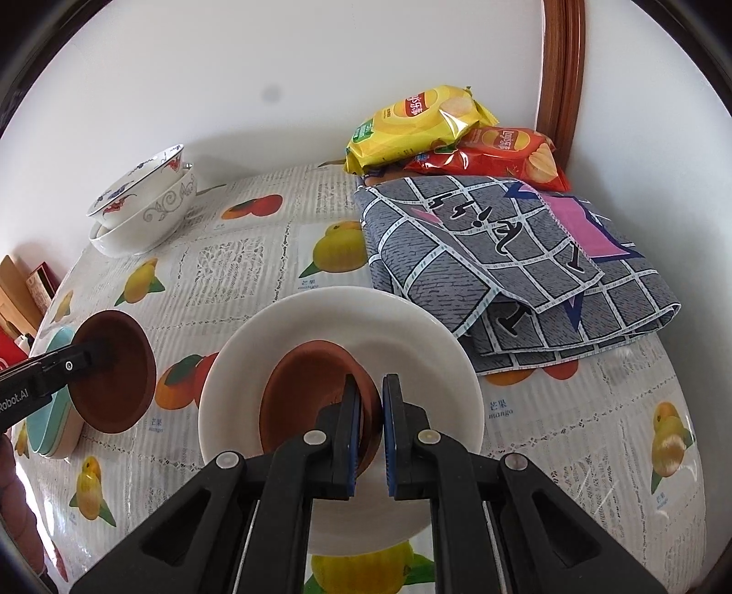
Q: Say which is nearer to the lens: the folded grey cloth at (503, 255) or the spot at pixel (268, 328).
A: The spot at pixel (268, 328) is closer to the camera.
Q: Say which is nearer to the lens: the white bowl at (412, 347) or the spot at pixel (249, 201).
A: The white bowl at (412, 347) is closer to the camera.
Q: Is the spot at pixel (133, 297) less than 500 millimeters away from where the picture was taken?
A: yes
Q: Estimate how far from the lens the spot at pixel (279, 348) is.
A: Somewhere near 14 centimeters.
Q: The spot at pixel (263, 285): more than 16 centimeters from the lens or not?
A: yes
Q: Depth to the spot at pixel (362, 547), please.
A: That's 8 centimeters.
